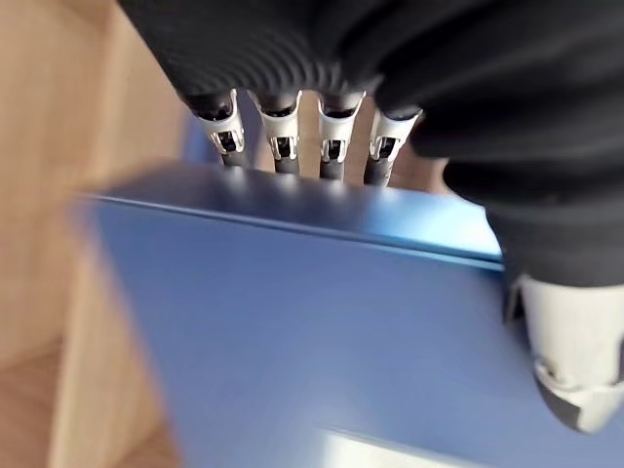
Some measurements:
(1) Tell me how far it is between the surface at (488, 449) and the folder @ (292, 322).
A. 1.9 inches
B. 3.9 inches
Solution: B
(2) How do the surface at (488, 449) and the surface at (105, 425) compare, which is closer to the camera?
A. the surface at (488, 449)
B. the surface at (105, 425)
Solution: A
(3) Distance from the surface at (584, 216) to the surface at (489, 338)?
A. 11.2 inches
B. 6.5 inches
C. 3.8 inches
D. 2.2 inches
Solution: D
(4) please estimate depth for the folder @ (292, 322)
A. 16.7 inches
B. 8.4 inches
C. 4.3 inches
D. 33.2 inches
Solution: C
(5) How far is the surface at (584, 216) from me, looking through this camera?
A. 5.7 inches
B. 1.9 inches
C. 3.3 inches
D. 9.8 inches
Solution: B
(6) What depth would a depth sensor at the camera report for the surface at (489, 338)?
A. 7.8 inches
B. 0.8 inches
C. 3.6 inches
D. 1.7 inches
Solution: C
(7) Find the depth of the surface at (429, 364).
A. 7.4 inches
B. 4.1 inches
Solution: B
